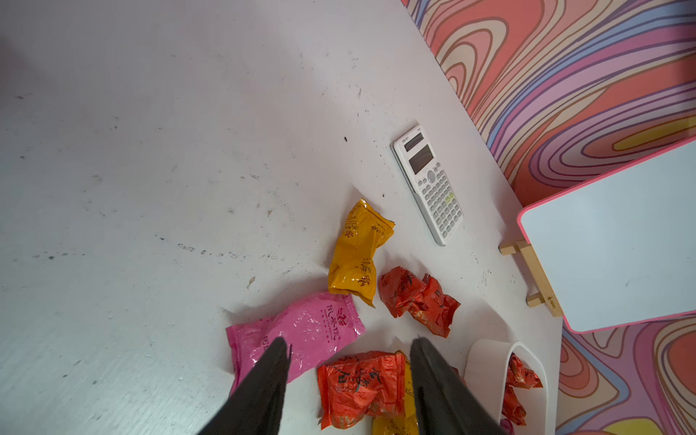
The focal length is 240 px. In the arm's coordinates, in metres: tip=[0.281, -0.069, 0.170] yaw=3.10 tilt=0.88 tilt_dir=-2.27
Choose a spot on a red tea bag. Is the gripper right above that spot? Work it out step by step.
Red tea bag: pixel (361, 382)
Where the gripper would land: (245, 301)
Offset right in the picture ≈ 0.106 m
Offset up in the picture ≈ -0.078 m
Picture right, in the arm's axes = (cos(yaw), sin(yaw)) = (cos(3.10), sin(3.10)) = (-0.999, 0.042)
Picture up, in the arm's axes = (-sin(yaw), cos(yaw)) = (-0.042, -0.999)
Move = offset right * picture right + offset up * picture up = 0.106 * (-0.999, 0.042) + (-0.078) * (-0.042, -0.999) = (-0.103, 0.082) m
New position = tip + move = (0.281, -0.069) + (-0.103, 0.082) = (0.178, 0.013) m
Length of the move = sqrt((-0.103)^2 + 0.082^2) = 0.132 m
Lined up (within 0.02 m)? 0.132 >= 0.02, so no
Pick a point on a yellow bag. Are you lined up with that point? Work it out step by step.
Yellow bag: pixel (368, 230)
Where the gripper would land: (245, 301)
Offset right in the picture ≈ 0.109 m
Offset up in the picture ≈ 0.065 m
Picture right, in the arm's axes = (cos(yaw), sin(yaw)) = (cos(3.10), sin(3.10)) = (-0.999, 0.042)
Picture up, in the arm's axes = (-sin(yaw), cos(yaw)) = (-0.042, -0.999)
Move = offset right * picture right + offset up * picture up = 0.109 * (-0.999, 0.042) + 0.065 * (-0.042, -0.999) = (-0.112, -0.060) m
New position = tip + move = (0.281, -0.069) + (-0.112, -0.060) = (0.169, -0.129) m
Length of the move = sqrt((-0.112)^2 + (-0.060)^2) = 0.127 m
Lined up (within 0.02 m)? 0.127 >= 0.02, so no
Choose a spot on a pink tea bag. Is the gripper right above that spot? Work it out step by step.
Pink tea bag: pixel (320, 325)
Where the gripper would land: (245, 301)
Offset right in the picture ≈ 0.061 m
Offset up in the picture ≈ -0.021 m
Picture right, in the arm's axes = (cos(yaw), sin(yaw)) = (cos(3.10), sin(3.10)) = (-0.999, 0.042)
Picture up, in the arm's axes = (-sin(yaw), cos(yaw)) = (-0.042, -0.999)
Move = offset right * picture right + offset up * picture up = 0.061 * (-0.999, 0.042) + (-0.021) * (-0.042, -0.999) = (-0.060, 0.024) m
New position = tip + move = (0.281, -0.069) + (-0.060, 0.024) = (0.221, -0.045) m
Length of the move = sqrt((-0.060)^2 + 0.024^2) = 0.065 m
Lined up (within 0.02 m)? 0.065 >= 0.02, so no
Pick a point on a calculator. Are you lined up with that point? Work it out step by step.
Calculator: pixel (419, 164)
Where the gripper would land: (245, 301)
Offset right in the picture ≈ 0.231 m
Offset up in the picture ≈ 0.170 m
Picture right, in the arm's axes = (cos(yaw), sin(yaw)) = (cos(3.10), sin(3.10)) = (-0.999, 0.042)
Picture up, in the arm's axes = (-sin(yaw), cos(yaw)) = (-0.042, -0.999)
Move = offset right * picture right + offset up * picture up = 0.231 * (-0.999, 0.042) + 0.170 * (-0.042, -0.999) = (-0.238, -0.160) m
New position = tip + move = (0.281, -0.069) + (-0.238, -0.160) = (0.043, -0.229) m
Length of the move = sqrt((-0.238)^2 + (-0.160)^2) = 0.287 m
Lined up (within 0.02 m)? 0.287 >= 0.02, so no
